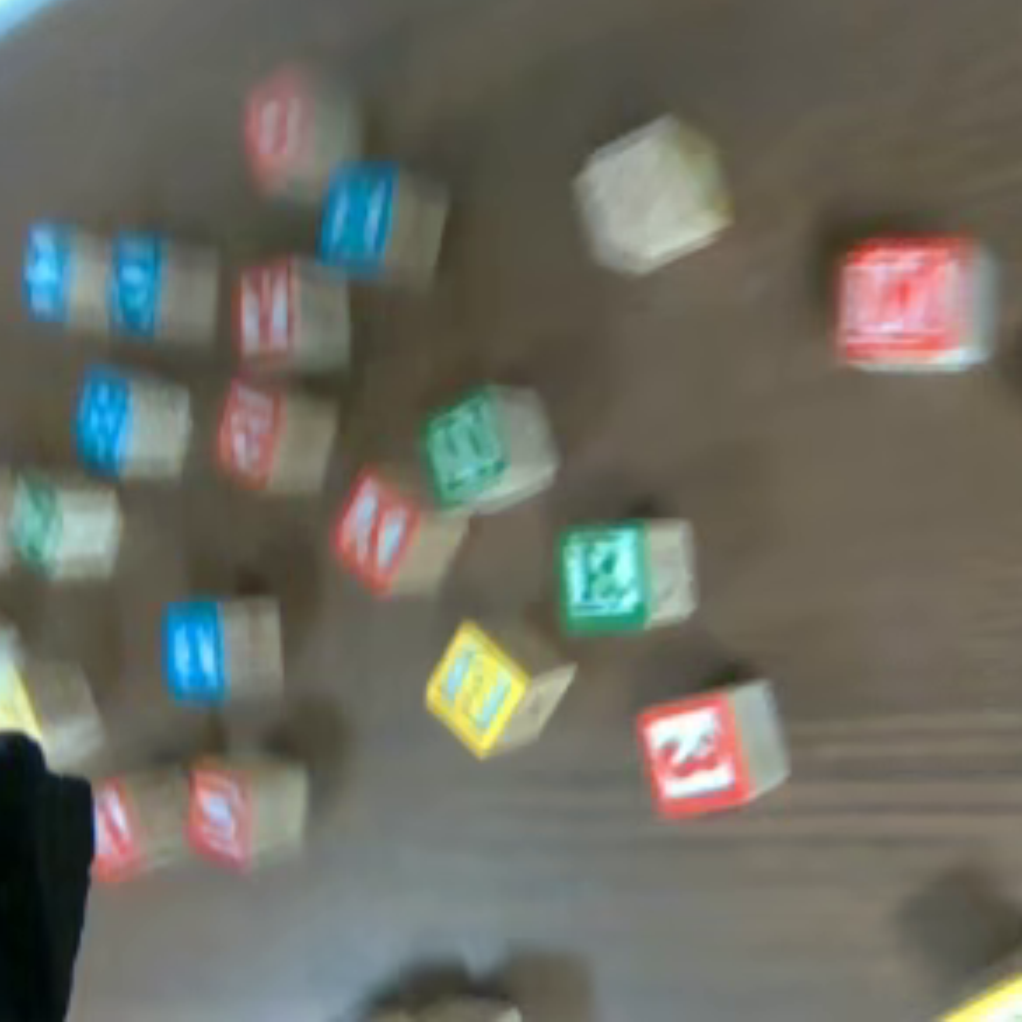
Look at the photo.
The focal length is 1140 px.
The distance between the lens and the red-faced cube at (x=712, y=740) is 32.1 centimetres.
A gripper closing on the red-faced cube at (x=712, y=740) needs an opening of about 4.1 centimetres.
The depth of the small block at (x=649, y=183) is 34.5 centimetres.
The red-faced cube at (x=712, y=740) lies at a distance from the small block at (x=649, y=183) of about 16.4 centimetres.
